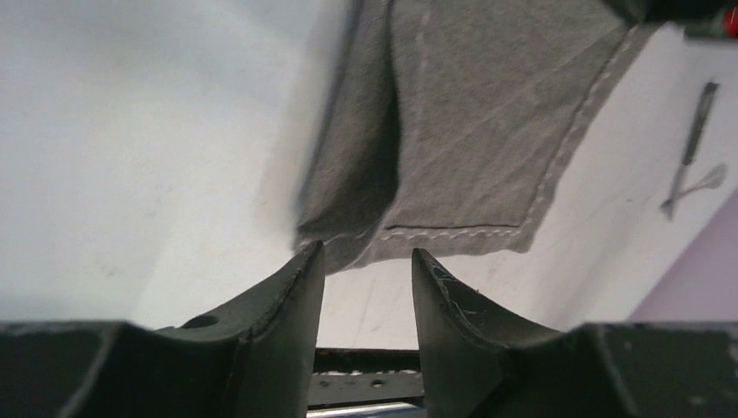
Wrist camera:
Measured from the camera, the closer of pixel (x=137, y=41) and pixel (x=512, y=62) is pixel (x=137, y=41).
Pixel (x=80, y=227) lies at roughly 7 in from the camera.
Along the camera's viewing axis, pixel (x=482, y=198) is 12 in out.
The distance between the lens and pixel (x=587, y=158) is 14 in.
